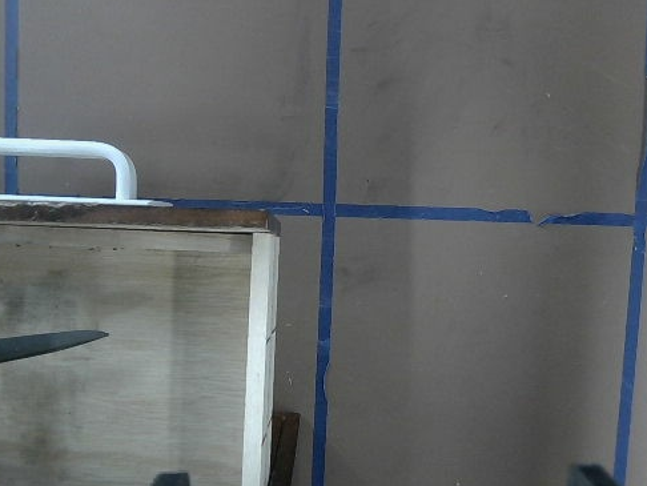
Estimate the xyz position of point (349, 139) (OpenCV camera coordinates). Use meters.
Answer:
(0.020, -0.079, 0.466)

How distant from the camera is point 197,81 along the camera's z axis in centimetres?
46.6

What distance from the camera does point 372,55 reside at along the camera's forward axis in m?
0.462

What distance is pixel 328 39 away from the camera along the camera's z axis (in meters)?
0.462

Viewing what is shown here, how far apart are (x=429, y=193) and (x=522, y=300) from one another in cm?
11.0

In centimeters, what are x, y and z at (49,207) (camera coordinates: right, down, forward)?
(-12.6, -1.7, 28.7)

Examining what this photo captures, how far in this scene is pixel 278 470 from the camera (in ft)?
1.216

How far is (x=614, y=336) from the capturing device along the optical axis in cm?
47.2

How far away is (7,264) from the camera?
0.350 m

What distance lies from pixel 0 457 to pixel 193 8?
0.329m

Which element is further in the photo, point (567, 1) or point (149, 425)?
point (567, 1)

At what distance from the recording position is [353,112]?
46.5cm

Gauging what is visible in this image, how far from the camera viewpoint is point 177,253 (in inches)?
13.65

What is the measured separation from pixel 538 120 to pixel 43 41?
37.7 cm

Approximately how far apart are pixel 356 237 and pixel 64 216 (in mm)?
234

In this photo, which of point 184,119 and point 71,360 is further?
point 184,119

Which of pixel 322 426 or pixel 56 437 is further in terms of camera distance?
pixel 322 426

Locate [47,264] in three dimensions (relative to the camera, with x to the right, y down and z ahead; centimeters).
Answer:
(-15.5, 1.2, 34.9)

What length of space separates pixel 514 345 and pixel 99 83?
1.230ft

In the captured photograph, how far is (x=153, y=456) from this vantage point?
0.345 meters

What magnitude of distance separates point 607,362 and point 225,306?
31.0cm
